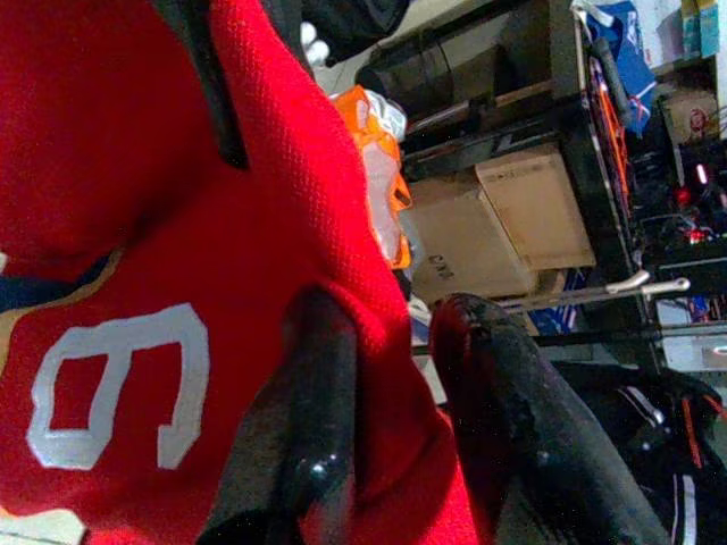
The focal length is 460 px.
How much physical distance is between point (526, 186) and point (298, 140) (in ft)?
3.664

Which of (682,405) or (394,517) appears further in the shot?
(682,405)

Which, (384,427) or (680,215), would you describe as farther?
(680,215)

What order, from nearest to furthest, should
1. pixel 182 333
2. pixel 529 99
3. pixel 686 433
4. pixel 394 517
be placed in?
pixel 394 517 → pixel 182 333 → pixel 686 433 → pixel 529 99

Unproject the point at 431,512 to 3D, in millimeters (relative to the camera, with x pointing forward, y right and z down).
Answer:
(77, 11, 41)

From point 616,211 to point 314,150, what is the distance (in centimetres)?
117.5

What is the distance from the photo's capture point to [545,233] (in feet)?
3.971

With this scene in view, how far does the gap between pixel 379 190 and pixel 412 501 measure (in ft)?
2.890

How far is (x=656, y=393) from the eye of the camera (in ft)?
2.732

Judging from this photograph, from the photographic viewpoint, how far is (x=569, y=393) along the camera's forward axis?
66 mm

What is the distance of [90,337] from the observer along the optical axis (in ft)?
0.571

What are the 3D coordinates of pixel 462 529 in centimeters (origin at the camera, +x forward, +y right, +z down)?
(7.7, 1.7, 4.4)

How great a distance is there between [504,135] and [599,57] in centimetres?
25.1

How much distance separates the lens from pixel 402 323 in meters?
0.088

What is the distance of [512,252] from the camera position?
4.125 ft

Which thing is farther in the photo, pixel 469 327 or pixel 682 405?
pixel 682 405

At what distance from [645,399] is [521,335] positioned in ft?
3.011

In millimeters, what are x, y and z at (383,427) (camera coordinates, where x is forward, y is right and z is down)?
(80, 3, 28)

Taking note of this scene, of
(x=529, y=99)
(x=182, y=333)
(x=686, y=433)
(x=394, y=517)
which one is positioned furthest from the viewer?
(x=529, y=99)

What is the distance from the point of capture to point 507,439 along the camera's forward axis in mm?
61

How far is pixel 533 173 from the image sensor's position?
1079 millimetres

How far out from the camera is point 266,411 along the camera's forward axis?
0.064m

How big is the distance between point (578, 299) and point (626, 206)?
25.5 centimetres
